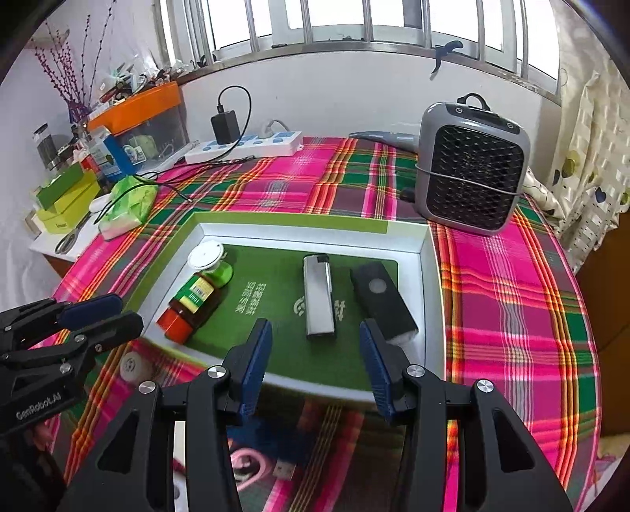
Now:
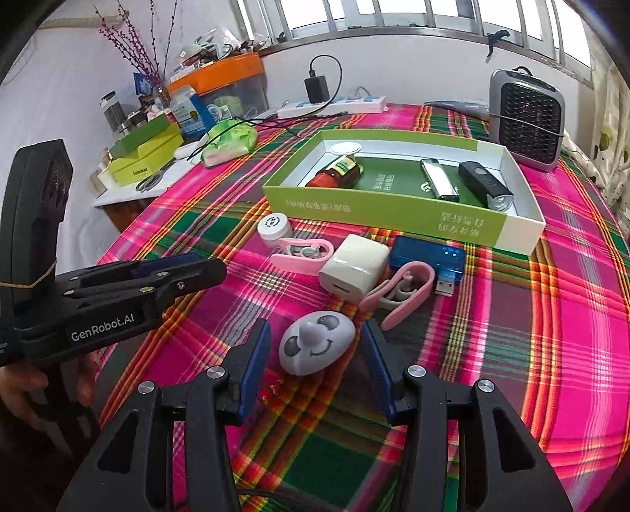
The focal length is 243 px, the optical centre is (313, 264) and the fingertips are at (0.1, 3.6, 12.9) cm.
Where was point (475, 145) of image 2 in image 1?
[385, 225]
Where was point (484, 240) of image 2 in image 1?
[356, 406]
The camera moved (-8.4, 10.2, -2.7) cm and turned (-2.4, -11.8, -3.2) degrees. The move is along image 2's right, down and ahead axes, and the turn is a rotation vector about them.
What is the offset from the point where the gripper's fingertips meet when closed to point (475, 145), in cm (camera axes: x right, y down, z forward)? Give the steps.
Same point in image 1: (385, 225)
Lens distortion: too large to triangulate
Depth by eye: about 20.8 cm
Right of the camera: about 18.7 cm
Down from the camera: about -13.8 cm
Offset = (right, down, depth) - fingertips = (18.7, -13.8, 20.8) - (0.1, 3.6, 12.9) = (18.6, -17.4, 7.9) cm
Between the fingers? no
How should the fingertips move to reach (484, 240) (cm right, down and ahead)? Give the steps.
Same point in image 1: (356, 406)
Lens distortion: too large to triangulate
Depth by eye: about 15.1 cm
Right of the camera: about 13.0 cm
Down from the camera: about -1.8 cm
Offset = (right, down, depth) - fingertips = (13.0, -1.8, 15.1) - (0.1, 3.6, 12.9) = (12.9, -5.4, 2.2) cm
Between the fingers? no
